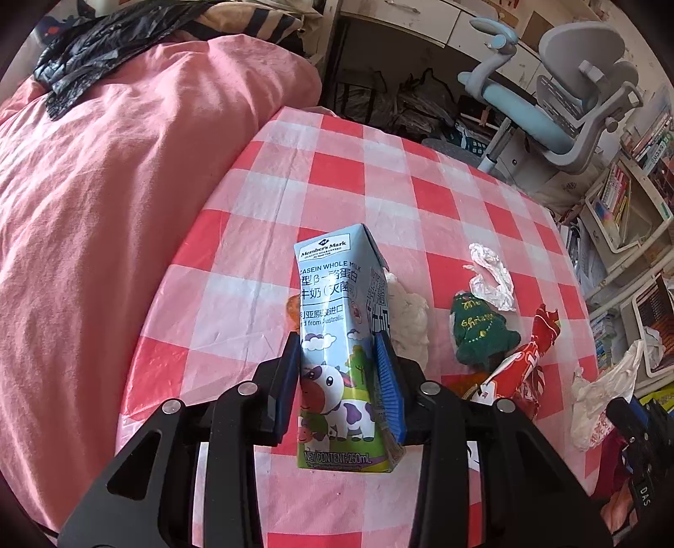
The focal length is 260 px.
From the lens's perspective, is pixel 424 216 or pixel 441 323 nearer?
pixel 441 323

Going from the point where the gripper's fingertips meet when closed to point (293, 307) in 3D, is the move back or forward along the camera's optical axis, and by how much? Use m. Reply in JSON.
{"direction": "forward", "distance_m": 0.026}

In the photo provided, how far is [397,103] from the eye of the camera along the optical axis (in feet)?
3.500

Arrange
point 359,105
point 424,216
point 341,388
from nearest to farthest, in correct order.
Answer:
1. point 341,388
2. point 424,216
3. point 359,105

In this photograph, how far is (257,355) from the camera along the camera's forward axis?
14.4cm

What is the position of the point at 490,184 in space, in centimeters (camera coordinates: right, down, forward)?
(23.4, -13.6, 32.5)

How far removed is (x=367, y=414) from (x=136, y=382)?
13.4 cm

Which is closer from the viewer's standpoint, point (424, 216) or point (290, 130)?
point (424, 216)

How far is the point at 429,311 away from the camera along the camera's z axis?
189 mm

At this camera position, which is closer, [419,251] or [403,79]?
[419,251]

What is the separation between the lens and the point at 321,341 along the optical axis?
109 millimetres

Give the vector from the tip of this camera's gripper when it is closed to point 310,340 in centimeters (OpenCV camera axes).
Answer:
(-1.1, -0.6, -1.9)

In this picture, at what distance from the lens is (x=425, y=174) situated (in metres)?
0.286

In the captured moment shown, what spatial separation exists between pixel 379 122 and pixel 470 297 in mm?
1230

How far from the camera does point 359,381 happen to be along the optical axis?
0.320 feet

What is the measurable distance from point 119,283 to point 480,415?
0.201m

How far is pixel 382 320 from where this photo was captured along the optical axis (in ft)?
0.434

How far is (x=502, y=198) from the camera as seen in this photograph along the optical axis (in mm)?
314

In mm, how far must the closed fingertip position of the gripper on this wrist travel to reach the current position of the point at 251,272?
79

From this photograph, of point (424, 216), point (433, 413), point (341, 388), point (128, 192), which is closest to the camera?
point (433, 413)

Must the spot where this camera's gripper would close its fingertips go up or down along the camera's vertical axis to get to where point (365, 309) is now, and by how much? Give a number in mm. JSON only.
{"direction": "up", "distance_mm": 18}

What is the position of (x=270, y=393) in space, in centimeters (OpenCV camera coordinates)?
(-2.2, 4.0, 7.8)

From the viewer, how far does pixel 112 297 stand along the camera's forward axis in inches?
4.69

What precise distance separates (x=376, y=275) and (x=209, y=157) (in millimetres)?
187

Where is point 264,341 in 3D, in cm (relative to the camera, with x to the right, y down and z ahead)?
(-4.3, 4.1, 14.9)

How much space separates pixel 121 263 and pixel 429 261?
239 millimetres

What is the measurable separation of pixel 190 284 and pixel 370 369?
12.7cm
